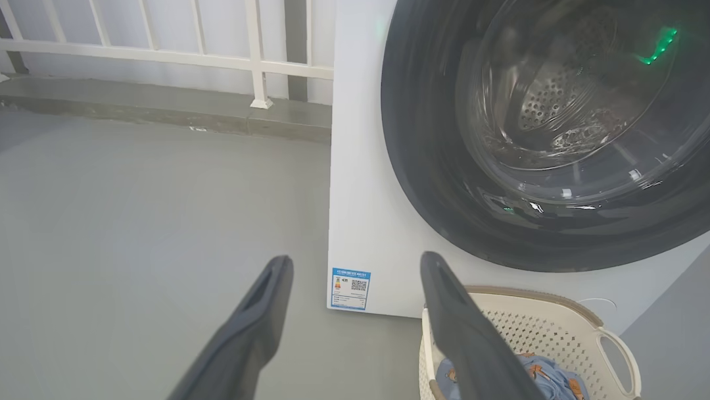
[request] what's the real distance the spot at pixel [477, 85] to the door @ [418, 141]
(in mm) Just the number.
[reply] 99
[request] what's the real distance the spot at pixel [570, 82] to the low ledge @ [146, 97]
(in mm) Just the number.
[reply] 1211
[request] what's the real distance the spot at pixel [141, 49] to the spot at pixel [85, 124]
(in mm) Just the number.
[reply] 332
[request] what's the real distance the spot at pixel [503, 167] to the spot at pixel [152, 341]
(in mm) Just the number.
[reply] 612
